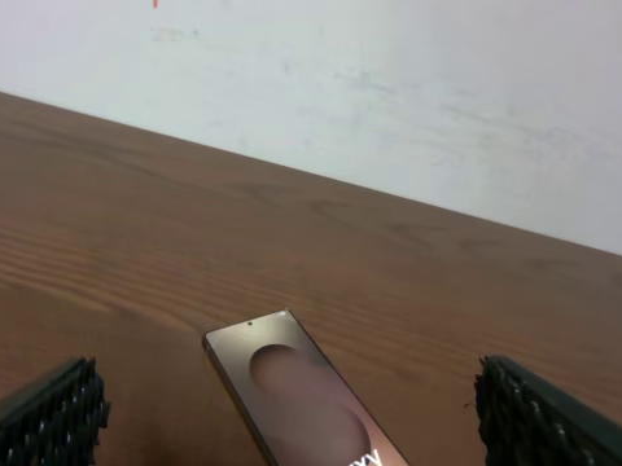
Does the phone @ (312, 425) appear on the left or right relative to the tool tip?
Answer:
right
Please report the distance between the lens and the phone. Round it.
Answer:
about 26 centimetres
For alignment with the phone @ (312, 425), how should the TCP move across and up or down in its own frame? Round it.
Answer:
right: 2 centimetres, then down: 15 centimetres
